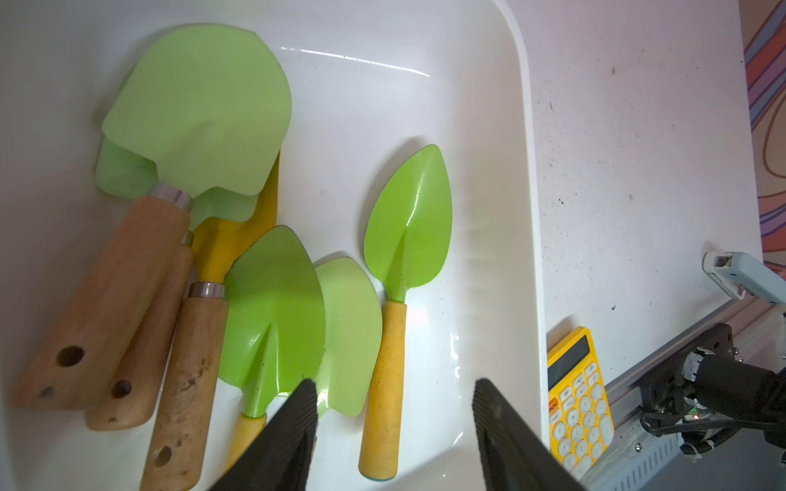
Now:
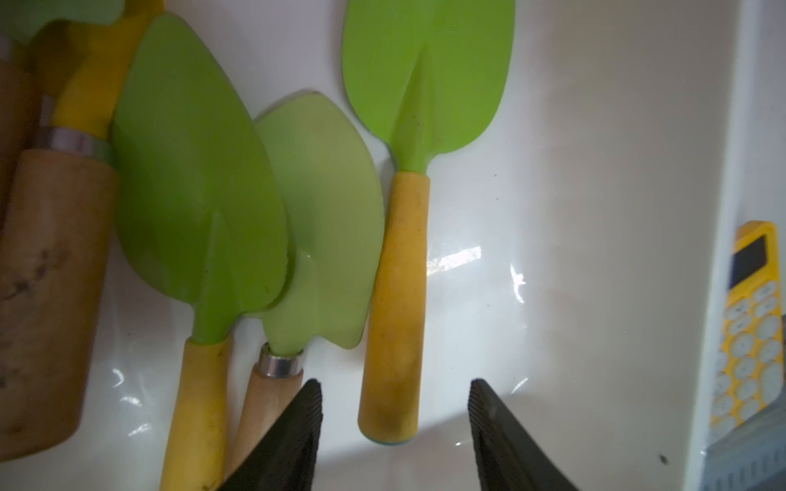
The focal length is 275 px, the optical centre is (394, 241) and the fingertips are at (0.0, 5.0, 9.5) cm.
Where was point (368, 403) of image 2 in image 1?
[366, 453]
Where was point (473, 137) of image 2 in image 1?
[431, 278]
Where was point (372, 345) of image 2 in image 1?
[370, 413]
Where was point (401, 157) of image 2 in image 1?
[391, 292]
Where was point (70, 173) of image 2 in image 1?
[216, 310]
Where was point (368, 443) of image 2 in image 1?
[364, 484]
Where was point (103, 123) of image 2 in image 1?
[223, 274]
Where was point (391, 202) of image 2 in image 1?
[385, 320]
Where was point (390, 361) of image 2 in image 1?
[384, 422]
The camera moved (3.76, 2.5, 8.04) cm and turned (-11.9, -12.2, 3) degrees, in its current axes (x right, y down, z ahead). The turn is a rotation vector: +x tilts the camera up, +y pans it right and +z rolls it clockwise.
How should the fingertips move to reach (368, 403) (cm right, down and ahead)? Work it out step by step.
In image 1: (366, 453)
Lens distortion: small
Corrected for the turn = (366, 453) rotated by (11.9, 12.2, -3) degrees = (433, 374)
Parallax in x = 433 − 368 = 65 px
Pixels from centre = 433 − 394 = 39 px
Depth = (focal length × move right − pixels from centre × move ahead) ÷ parallax = (275 × 3.76 − 39 × 8.04) ÷ 65 = (1034 − 313.56) ÷ 65 = 720.44 ÷ 65 = 11.1 cm
Right of the camera ≈ -1.0 cm
Down from the camera ≈ 6.2 cm
From the fingertips = (right, down, depth) − fingertips = (-1.0, 6.2, 11.1) − (0.0, 5.0, 9.5) = (-1.0, 1.2, 1.6) cm
Is that point where the fingertips would close? maybe
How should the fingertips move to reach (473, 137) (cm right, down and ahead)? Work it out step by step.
In image 1: (431, 278)
Lens distortion: small, but non-square pixels can throw off triangulation
Depth by eye ≈ 12.1 cm
Right of the camera ≈ 3.5 cm
Down from the camera ≈ -4.3 cm
From the fingertips = (right, down, depth) − fingertips = (3.5, -4.3, 12.1) − (0.0, 5.0, 9.5) = (3.5, -9.3, 2.6) cm
Is that point where the fingertips would close? no
